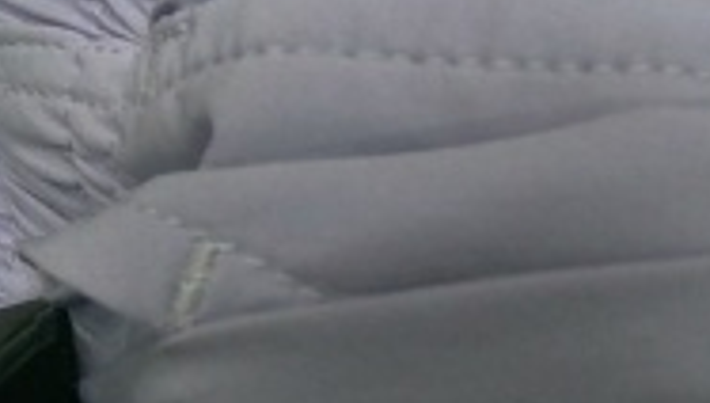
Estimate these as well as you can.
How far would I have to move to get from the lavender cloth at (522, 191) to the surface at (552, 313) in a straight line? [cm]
Roughly 1 centimeter

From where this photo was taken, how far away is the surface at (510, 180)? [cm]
Roughly 7 centimeters

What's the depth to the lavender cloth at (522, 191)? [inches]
Roughly 3 inches

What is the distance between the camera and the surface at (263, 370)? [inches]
Roughly 3 inches

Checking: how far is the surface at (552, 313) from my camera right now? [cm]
Roughly 6 centimeters

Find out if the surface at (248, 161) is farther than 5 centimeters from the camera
Yes

